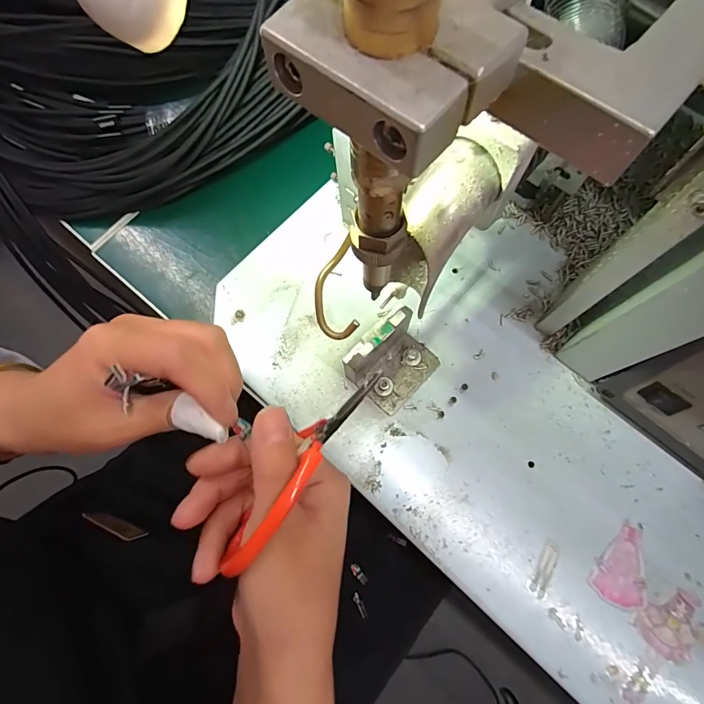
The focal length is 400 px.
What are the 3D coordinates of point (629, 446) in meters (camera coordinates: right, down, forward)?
(0.172, 0.058, 0.248)

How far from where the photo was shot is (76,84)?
32.3cm

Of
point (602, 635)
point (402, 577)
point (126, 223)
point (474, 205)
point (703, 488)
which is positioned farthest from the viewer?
point (402, 577)

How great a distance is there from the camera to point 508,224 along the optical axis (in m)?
0.29

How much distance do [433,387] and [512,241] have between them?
126 mm

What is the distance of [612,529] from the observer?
234 millimetres

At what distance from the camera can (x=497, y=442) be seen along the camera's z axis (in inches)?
9.89

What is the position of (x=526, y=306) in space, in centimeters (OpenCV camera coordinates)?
(12.0, -3.2, 27.5)

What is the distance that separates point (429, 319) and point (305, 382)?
3.76 inches

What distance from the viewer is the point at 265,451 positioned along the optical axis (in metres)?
0.17

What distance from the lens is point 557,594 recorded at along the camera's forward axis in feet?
0.74

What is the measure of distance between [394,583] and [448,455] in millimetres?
230

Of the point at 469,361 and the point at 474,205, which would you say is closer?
the point at 474,205

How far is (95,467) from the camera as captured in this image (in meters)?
0.44

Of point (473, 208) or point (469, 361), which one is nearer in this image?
point (473, 208)

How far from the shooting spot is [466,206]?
15.9 centimetres

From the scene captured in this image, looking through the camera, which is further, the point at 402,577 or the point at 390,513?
the point at 402,577

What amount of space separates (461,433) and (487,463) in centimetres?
2.3

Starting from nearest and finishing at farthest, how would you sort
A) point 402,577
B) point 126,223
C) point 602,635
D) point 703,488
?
point 602,635 < point 703,488 < point 126,223 < point 402,577

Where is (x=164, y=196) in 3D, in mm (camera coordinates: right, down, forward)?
(-149, -124, 318)

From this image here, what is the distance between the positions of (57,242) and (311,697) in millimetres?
370

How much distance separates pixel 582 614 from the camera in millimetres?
221
